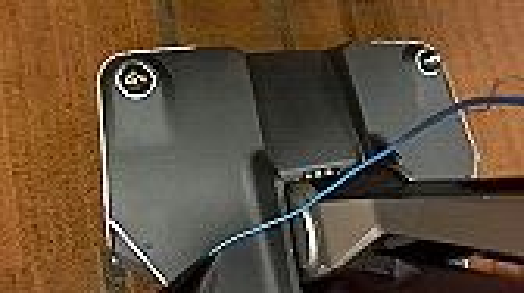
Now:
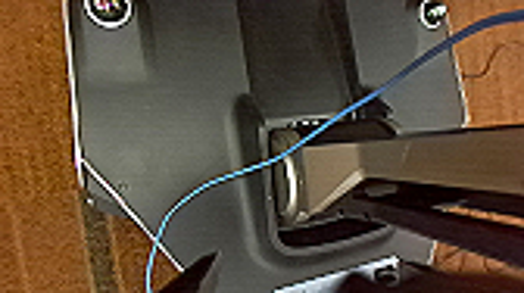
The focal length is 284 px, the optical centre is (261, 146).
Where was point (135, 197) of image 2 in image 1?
[160, 256]
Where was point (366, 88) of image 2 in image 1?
[373, 135]
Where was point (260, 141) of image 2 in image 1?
[277, 195]
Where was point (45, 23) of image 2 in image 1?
[74, 91]
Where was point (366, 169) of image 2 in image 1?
[383, 226]
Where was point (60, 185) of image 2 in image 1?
[83, 242]
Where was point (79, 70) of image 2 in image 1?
[110, 138]
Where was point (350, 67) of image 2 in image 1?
[356, 116]
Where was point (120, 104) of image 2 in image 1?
[145, 166]
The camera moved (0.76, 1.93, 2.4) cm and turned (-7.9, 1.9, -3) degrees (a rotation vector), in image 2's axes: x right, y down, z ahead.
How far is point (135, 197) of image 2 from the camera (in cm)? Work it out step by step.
Match in image 1: (160, 256)
Lens distortion: small
With the camera's turn undone = (160, 256) rotated by (7.9, -1.9, 3) degrees = (149, 209)
Disparity in x = 149 - 135 = 14 px
Pixels from centre = 149 - 261 = -112 px
Depth = (focal length × move right - pixels from centre × move ahead) / disparity = (284 × 0.76 - (-112) × 2.4) / 14 = (215.84 - (-268.8)) / 14 = 484.64 / 14 = 34.6 cm
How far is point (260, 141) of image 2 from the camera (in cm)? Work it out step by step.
Match in image 1: (277, 195)
Lens distortion: small
With the camera's turn undone = (277, 195) rotated by (7.9, -1.9, 3) degrees = (266, 156)
Disparity in y = 156 - 141 = 15 px
Pixels from centre = 156 - 146 = 10 px
Depth = (focal length × move down - pixels from centre × move ahead) / disparity = (284 × 1.93 - 10 × 2.4) / 15 = (548.12 - 24) / 15 = 524.12 / 15 = 34.9 cm
